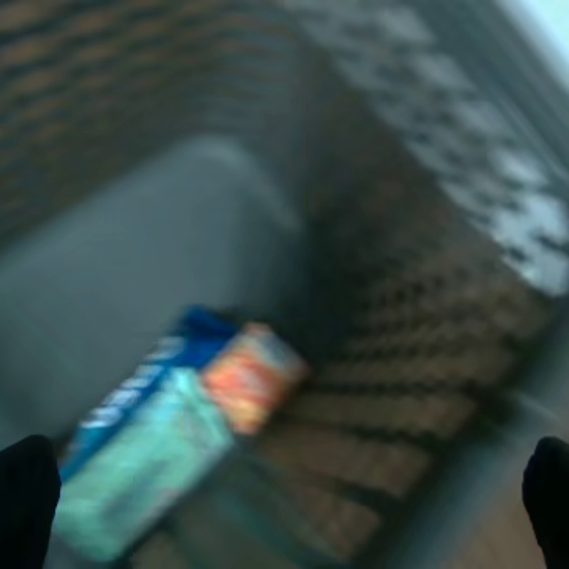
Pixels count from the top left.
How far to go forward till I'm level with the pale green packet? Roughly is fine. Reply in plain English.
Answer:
Moving straight along its axis, the tool tip reaches the level of the pale green packet after 7 inches.
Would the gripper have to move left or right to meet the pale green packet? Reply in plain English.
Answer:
Measured against the claw, the pale green packet lies left.
